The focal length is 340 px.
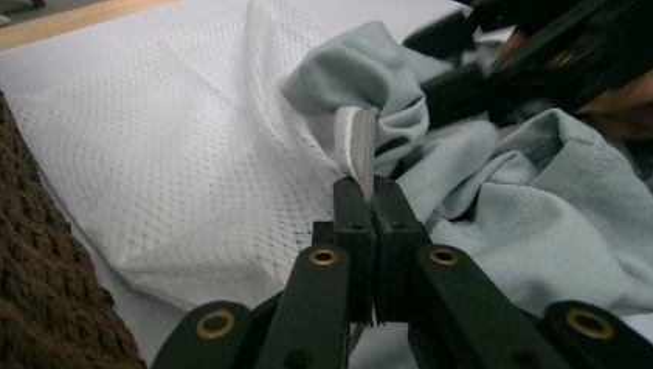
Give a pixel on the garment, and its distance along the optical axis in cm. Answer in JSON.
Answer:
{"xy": [542, 224], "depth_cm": 12.5}

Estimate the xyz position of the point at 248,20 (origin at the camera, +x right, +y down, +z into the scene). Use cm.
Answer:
(-8.0, -17.0, 34.8)

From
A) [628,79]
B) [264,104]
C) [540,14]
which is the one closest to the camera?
[628,79]

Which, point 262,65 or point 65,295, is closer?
point 65,295

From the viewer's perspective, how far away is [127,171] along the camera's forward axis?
219 mm

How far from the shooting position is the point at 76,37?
0.32 m

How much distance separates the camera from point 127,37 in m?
0.32

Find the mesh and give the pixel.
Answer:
[177,168]

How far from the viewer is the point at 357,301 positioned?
0.08m

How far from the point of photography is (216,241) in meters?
0.17

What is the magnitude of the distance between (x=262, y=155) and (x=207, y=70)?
0.389 ft

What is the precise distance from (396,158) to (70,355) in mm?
127

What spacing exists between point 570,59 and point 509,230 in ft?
0.25

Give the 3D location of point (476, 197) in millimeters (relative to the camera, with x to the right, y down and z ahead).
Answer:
(66, 6, 147)

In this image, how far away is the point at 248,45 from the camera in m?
0.32

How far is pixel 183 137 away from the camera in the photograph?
0.24 m

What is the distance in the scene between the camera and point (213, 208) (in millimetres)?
202

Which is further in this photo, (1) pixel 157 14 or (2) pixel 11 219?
(1) pixel 157 14
